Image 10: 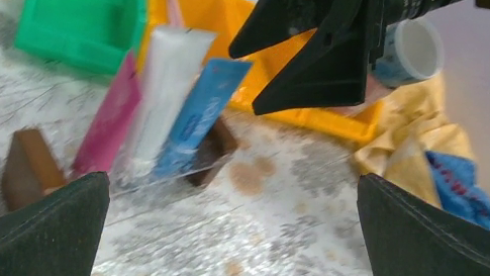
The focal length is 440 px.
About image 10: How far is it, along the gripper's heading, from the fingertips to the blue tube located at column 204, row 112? Something like 166 mm.
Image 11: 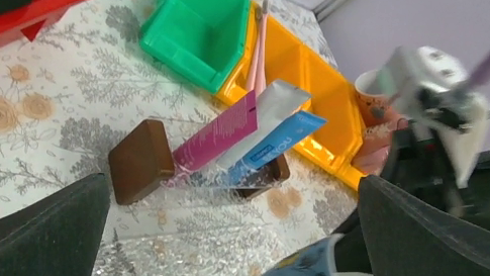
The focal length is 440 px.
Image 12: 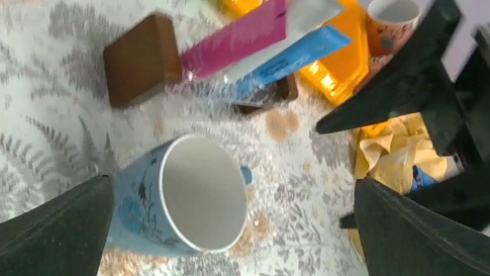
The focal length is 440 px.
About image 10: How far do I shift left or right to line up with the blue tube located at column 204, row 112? Approximately 29 mm left.
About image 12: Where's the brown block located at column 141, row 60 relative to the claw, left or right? It's left for the brown block located at column 141, row 60.
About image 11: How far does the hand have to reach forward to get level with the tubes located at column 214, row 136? Around 168 mm forward.
